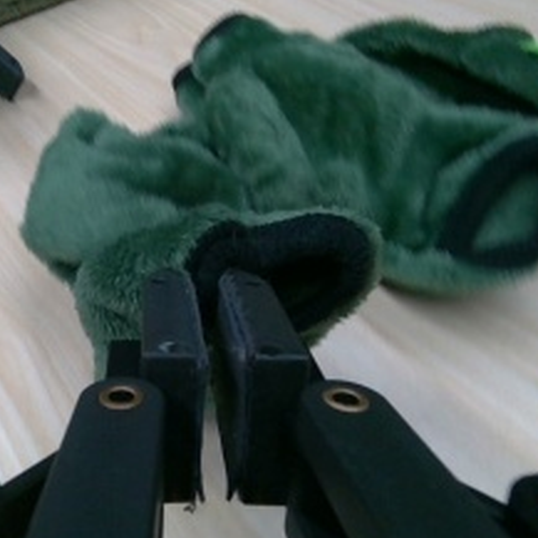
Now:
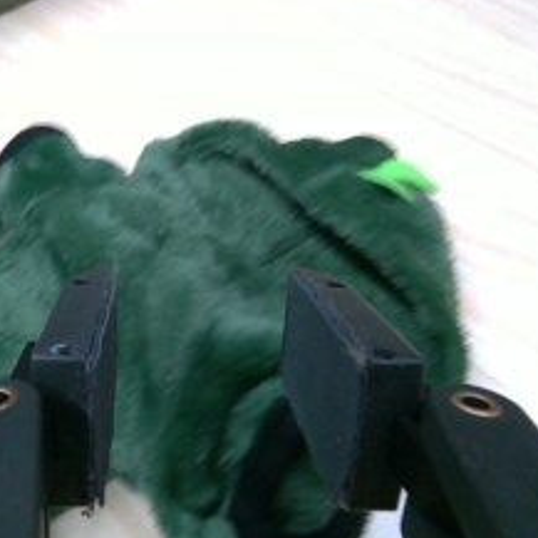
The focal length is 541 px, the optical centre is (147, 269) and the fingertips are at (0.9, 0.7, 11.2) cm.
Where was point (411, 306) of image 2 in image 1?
out of view
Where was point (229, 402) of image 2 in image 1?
[436, 170]
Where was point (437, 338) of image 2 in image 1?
out of view
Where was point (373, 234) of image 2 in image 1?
[522, 74]
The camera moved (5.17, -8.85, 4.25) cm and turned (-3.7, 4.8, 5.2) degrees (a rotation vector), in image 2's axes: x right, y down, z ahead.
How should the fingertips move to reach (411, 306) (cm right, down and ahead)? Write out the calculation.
Match in image 1: out of view, so can't triangulate
Depth by eye ≈ 16.8 cm
Right of the camera = (x − centre x) × depth ÷ focal length = (411 − 147) × 16.8 ÷ 541 = 8.2 cm
Down from the camera = (y − centre y) × depth ÷ focal length = (306 − 269) × 16.8 ÷ 541 = 1.1 cm
From the fingertips = (right, down, depth) − fingertips = (8.2, 1.1, 16.8) − (0.9, 0.7, 11.2) = (7.3, 0.4, 5.6) cm
Between the fingers? no
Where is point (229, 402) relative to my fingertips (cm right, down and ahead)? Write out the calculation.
Match in image 1: (436, 170)
Lens distortion: small
Without the rotation = (436, 170) rotated by (3.7, -4.8, -5.2) degrees = (373, 115)
Parallax in y = 115 − 402 = -287 px
Pixels from centre = 115 − 269 = -154 px
Depth = (focal length × move down − pixels from centre × move ahead) ÷ parallax = (541 × (-8.85) − (-154) × 4.25) ÷ (-287) = (-4787.85 − (-654.5)) ÷ (-287) = -4133.35 ÷ (-287) = 14.4 cm
Right of the camera = (x − centre x) × depth ÷ focal length = (229 − 147) × 14.4 ÷ 541 = 2.2 cm
Down from the camera = (y − centre y) × depth ÷ focal length = (402 − 269) × 14.4 ÷ 541 = 3.5 cm
From the fingertips = (right, down, depth) − fingertips = (2.2, 3.5, 14.4) − (0.9, 0.7, 11.2) = (1.3, 2.8, 3.2) cm
Between the fingers? no
